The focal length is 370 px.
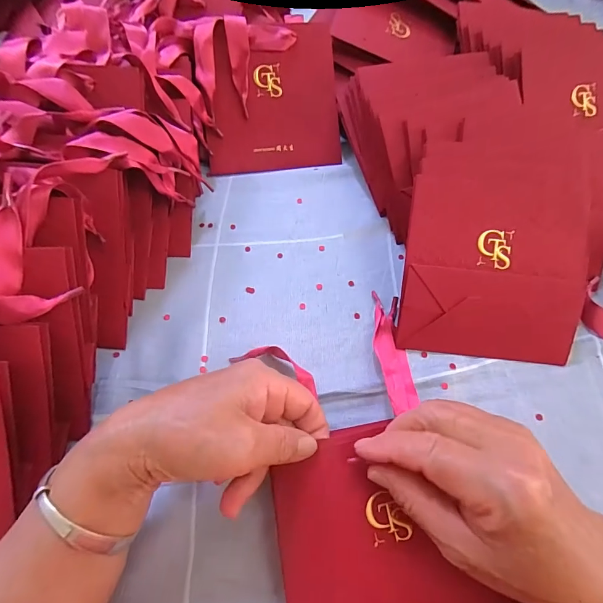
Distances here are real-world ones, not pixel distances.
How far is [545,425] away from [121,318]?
1.123ft

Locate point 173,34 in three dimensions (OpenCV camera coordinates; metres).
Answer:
(-0.132, -0.275, 0.378)

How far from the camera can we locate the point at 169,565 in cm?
23.3

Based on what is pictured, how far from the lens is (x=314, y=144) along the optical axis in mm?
393

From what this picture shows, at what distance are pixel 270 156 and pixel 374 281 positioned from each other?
0.180m

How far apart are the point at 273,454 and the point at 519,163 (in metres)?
0.312

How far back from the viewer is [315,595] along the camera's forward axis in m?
0.214

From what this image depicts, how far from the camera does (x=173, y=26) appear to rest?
0.378 m

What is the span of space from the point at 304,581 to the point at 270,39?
459 millimetres

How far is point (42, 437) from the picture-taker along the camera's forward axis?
0.238 m

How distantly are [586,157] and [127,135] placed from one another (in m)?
0.380

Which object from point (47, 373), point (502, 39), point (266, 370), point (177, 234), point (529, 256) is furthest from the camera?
point (502, 39)

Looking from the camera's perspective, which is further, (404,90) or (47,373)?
(404,90)

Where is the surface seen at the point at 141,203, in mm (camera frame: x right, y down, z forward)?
(-133, -81, 305)

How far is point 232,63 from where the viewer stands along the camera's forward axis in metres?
0.366

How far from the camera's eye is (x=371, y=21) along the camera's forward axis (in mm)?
409

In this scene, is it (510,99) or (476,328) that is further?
(510,99)

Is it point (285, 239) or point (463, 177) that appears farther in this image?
point (285, 239)

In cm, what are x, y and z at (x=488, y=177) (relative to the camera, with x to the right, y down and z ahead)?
(15.9, -10.6, 31.2)

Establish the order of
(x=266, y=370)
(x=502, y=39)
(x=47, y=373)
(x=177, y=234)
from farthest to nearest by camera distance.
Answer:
(x=502, y=39) > (x=177, y=234) > (x=47, y=373) > (x=266, y=370)

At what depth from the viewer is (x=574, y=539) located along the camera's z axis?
0.165 m

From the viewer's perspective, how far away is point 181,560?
0.236 m

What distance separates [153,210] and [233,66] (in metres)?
0.174
